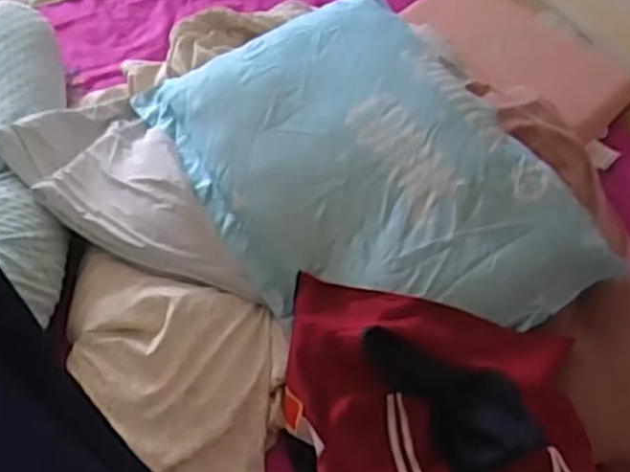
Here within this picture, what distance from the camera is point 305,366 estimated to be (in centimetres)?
109.5

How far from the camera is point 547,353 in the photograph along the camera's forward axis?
104.1 centimetres

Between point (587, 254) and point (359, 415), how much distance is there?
15.68 inches

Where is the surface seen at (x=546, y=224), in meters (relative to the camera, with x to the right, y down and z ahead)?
(0.326, -0.016, 1.078)

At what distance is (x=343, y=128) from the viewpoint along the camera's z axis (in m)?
1.187

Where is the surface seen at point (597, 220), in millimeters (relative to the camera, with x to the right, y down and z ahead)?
(445, -24, 1200)

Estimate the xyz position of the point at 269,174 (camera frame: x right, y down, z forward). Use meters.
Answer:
(-0.068, -0.092, 1.159)

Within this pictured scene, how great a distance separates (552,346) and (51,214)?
748mm

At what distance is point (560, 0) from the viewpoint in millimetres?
2004

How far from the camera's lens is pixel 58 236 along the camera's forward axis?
3.719ft

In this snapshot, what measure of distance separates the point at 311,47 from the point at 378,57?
0.377ft

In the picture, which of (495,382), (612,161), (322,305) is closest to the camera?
(495,382)

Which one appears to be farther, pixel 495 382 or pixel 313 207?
pixel 313 207

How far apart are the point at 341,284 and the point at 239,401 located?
0.726 feet

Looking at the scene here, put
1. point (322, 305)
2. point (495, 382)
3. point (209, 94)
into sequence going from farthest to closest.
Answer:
1. point (209, 94)
2. point (322, 305)
3. point (495, 382)

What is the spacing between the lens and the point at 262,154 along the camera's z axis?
117.6 cm

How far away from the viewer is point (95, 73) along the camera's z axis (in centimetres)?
158.4

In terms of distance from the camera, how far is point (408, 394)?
108.2 centimetres

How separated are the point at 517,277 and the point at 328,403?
31.9cm

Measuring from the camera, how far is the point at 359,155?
1.163m

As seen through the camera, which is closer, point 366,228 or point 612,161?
point 366,228

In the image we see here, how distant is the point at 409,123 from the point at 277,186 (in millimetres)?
224

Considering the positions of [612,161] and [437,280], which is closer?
[437,280]
